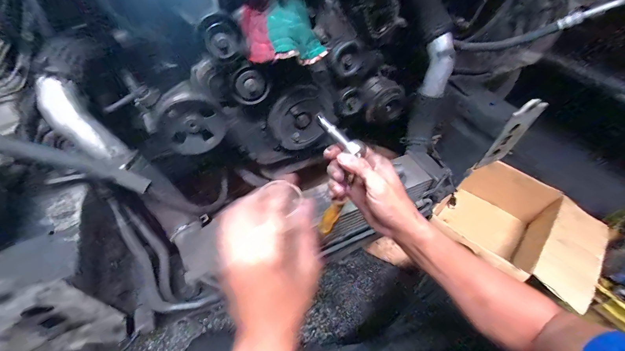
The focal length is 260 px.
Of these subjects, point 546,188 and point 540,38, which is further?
point 546,188

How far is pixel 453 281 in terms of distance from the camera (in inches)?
13.48

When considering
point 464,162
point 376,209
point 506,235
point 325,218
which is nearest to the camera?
point 376,209

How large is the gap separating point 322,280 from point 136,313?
22.60 inches

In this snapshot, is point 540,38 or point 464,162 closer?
point 540,38

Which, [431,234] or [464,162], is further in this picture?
[464,162]

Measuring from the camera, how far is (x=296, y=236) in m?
0.255

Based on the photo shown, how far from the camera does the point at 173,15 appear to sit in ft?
1.803

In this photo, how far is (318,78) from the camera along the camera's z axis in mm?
563

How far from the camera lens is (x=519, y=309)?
13.33 inches

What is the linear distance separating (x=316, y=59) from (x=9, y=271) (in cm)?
54.2

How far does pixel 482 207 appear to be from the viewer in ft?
3.730

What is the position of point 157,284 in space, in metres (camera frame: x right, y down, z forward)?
(-0.274, 0.193, 0.467)

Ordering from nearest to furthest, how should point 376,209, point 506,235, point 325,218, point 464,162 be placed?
point 376,209, point 325,218, point 464,162, point 506,235

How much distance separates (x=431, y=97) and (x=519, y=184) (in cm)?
64.5

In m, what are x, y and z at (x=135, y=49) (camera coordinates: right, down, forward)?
(-0.377, -0.268, 0.563)

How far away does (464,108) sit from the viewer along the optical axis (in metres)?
0.692

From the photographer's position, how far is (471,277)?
34.2cm

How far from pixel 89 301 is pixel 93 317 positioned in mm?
50

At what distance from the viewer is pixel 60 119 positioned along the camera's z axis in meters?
0.436

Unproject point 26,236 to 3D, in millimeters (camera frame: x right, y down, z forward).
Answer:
(-413, 88, 382)

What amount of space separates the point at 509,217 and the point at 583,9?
0.876m

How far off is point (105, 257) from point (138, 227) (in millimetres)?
94
